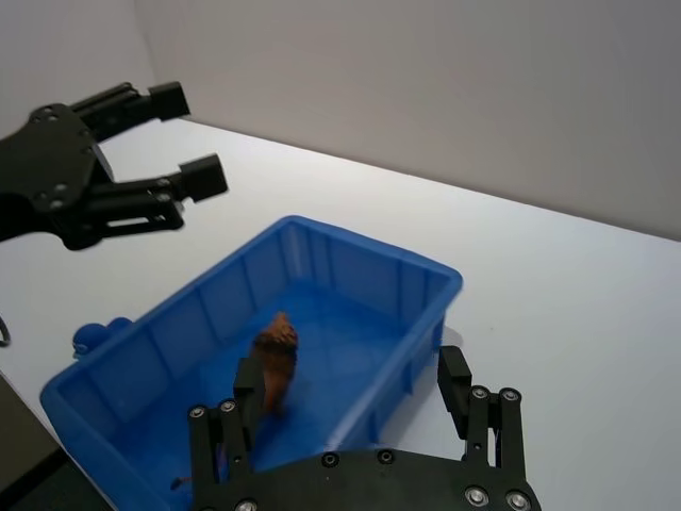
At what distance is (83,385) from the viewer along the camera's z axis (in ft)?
0.901

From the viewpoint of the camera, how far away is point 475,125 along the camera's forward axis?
512 millimetres

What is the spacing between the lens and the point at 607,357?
0.330 metres

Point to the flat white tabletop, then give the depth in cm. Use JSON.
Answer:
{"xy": [553, 289], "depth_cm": 39.6}

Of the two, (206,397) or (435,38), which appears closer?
(206,397)

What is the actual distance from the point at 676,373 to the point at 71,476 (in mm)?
1116

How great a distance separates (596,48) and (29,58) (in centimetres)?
80.0

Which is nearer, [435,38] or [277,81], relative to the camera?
[435,38]

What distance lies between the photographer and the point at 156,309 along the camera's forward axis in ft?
1.014

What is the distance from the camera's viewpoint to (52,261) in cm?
49.6

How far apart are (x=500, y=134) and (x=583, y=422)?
1.103 feet

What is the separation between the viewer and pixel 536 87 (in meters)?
0.449

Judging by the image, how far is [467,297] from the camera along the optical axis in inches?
15.63

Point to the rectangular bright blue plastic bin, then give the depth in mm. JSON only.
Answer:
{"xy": [367, 254], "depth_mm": 357}

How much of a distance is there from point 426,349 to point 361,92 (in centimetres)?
39.8

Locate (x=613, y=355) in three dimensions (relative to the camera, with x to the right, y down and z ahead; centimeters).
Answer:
(21.9, 7.9, 33.1)

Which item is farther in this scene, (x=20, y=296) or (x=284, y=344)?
(x=20, y=296)

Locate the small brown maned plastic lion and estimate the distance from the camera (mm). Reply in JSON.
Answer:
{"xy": [279, 357], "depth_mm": 289}

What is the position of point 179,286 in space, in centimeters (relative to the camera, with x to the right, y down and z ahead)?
(-16.9, 3.3, 44.4)

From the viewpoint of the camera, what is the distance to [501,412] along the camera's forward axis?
14.4cm
